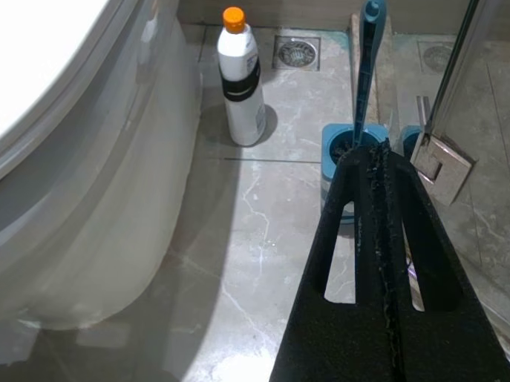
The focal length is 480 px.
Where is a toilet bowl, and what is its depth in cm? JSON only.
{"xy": [25, 119], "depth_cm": 33.8}
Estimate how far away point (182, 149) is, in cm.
79.4
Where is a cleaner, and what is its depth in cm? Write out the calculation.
Pixel: (240, 69)
Endpoints: (222, 78), (260, 73)
Apparent size = sqrt((260 - 222)^2 + (78 - 73)^2) = 38 px
Real size ≈ 5.7 cm
Distance from the camera = focal length * real size / apparent size = 480 * 5.7 / 38 = 72.0 cm
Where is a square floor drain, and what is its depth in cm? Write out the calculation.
Pixel: (296, 56)
Endpoints: (275, 52), (319, 54)
Apparent size = sqrt((319 - 275)^2 + (54 - 52)^2) = 44 px
Real size ≈ 8.4 cm
Distance from the camera = focal length * real size / apparent size = 480 * 8.4 / 44 = 91.6 cm
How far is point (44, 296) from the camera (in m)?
0.49
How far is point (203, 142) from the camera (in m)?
0.81
